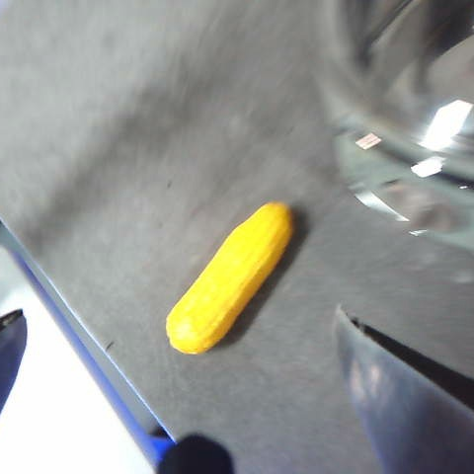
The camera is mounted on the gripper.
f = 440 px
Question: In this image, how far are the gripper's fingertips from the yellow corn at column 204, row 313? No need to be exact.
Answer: approx. 19 cm

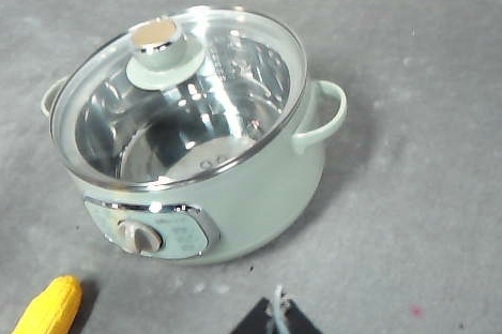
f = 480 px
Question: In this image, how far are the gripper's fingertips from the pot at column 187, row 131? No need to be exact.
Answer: approx. 45 cm

